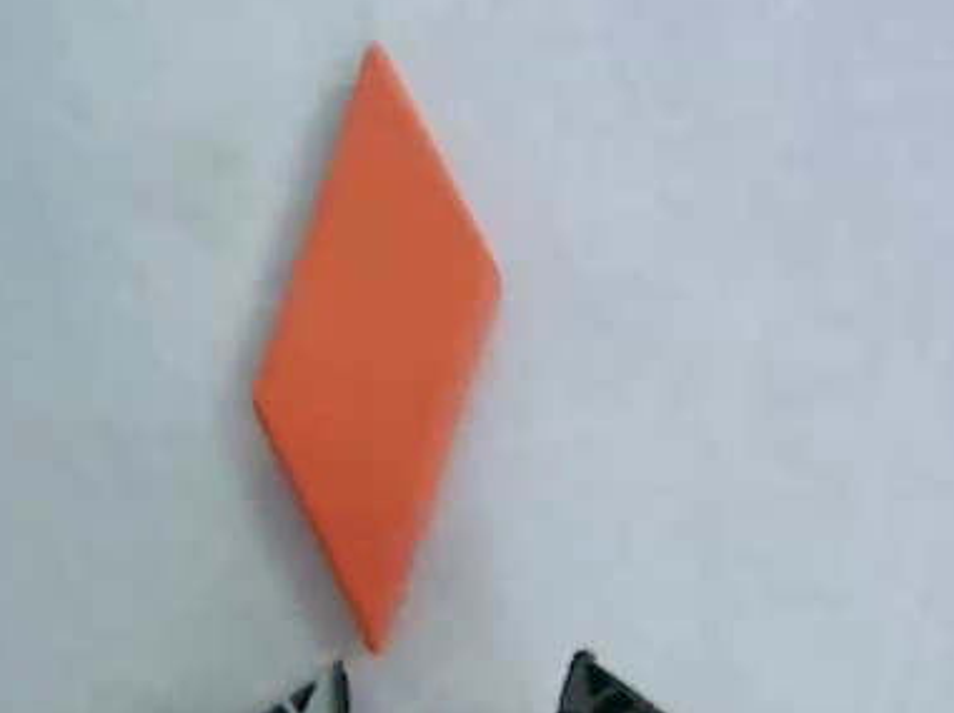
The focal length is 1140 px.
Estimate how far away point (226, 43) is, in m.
0.156
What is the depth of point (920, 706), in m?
0.144
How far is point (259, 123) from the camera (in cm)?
15.5
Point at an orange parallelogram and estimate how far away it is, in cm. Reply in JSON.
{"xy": [376, 338], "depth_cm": 15.0}
